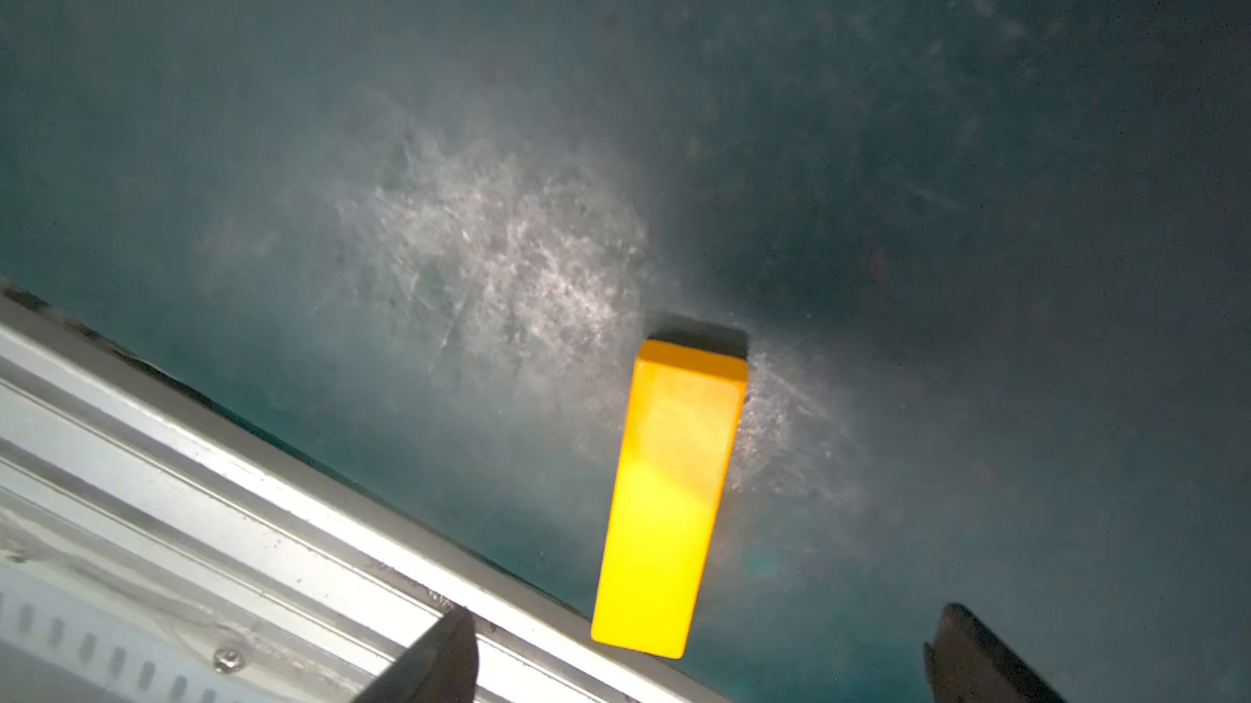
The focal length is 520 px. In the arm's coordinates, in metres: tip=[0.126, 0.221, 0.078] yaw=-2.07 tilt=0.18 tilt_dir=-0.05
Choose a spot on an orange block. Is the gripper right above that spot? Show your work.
Orange block: at (675, 502)
Going straight down, the gripper lands at: (706, 485)
Error right in the image ≈ -0.008 m
Error up in the image ≈ -0.006 m
Image right, in the arm's axes = (cos(yaw), sin(yaw)) = (cos(-2.07), sin(-2.07)) = (-0.479, -0.878)
Image up, in the arm's axes = (-sin(yaw), cos(yaw)) = (0.878, -0.479)
Move = error right * image right + error up * image up = -0.008 * (-0.479, -0.878) + (-0.006) * (0.878, -0.479) = (-0.001, 0.010) m
Goal = tip + move = (0.126, 0.221) + (-0.001, 0.010) = (0.125, 0.231) m
Distance to move = sqrt((-0.001)^2 + 0.010^2) = 0.010 m
Lined up (within 0.02 m)? 0.010 < 0.02, so yes
